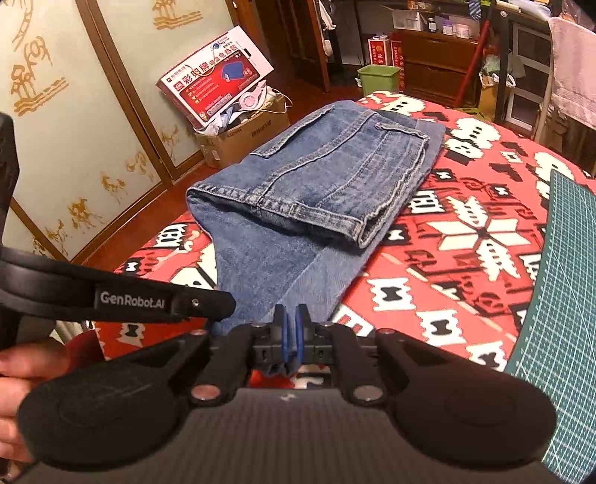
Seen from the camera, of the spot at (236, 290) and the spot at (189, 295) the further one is the spot at (236, 290).
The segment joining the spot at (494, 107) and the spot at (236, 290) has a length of one hundred sixty-three centimetres.
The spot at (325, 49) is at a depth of one hundred fifty-four centimetres.
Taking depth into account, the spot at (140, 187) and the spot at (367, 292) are one hundred forty-one centimetres apart.
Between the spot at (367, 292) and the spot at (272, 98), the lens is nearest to the spot at (367, 292).
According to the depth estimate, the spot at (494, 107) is one hundred four centimetres from the camera.
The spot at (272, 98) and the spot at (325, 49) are seventy-two centimetres apart.
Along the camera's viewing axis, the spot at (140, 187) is one hundred twenty-nine centimetres out.
